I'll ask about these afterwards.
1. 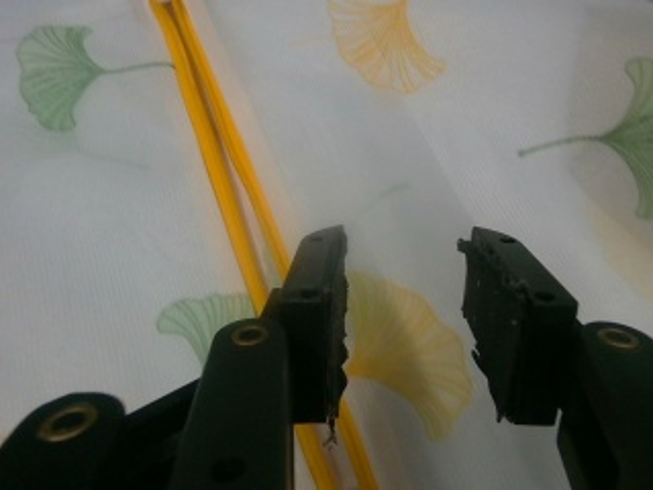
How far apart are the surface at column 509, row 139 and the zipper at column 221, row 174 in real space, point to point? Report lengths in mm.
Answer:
108
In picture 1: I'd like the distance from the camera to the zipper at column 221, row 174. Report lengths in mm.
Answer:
165
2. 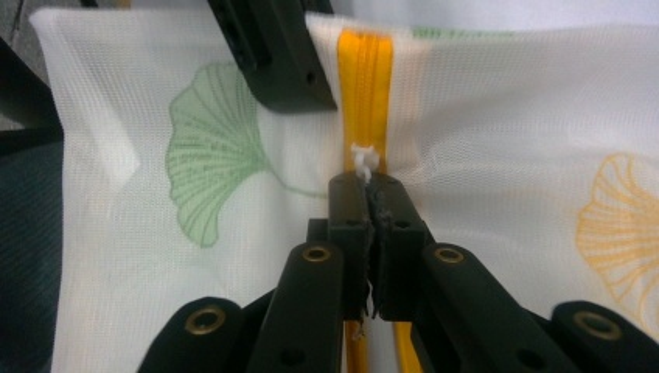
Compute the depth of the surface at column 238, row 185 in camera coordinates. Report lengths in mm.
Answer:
101
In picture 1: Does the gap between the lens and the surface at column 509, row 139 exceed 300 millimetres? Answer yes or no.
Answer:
no
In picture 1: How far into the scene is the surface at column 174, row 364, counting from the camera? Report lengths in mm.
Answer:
140
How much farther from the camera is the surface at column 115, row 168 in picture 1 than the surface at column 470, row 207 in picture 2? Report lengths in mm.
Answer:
74
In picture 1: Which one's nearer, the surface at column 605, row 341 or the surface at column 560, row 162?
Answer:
surface at column 605, row 341
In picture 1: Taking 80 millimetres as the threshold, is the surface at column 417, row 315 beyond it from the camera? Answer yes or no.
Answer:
yes
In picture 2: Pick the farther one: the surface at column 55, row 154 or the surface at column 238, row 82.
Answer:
surface at column 55, row 154
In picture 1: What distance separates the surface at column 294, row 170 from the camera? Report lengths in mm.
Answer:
165
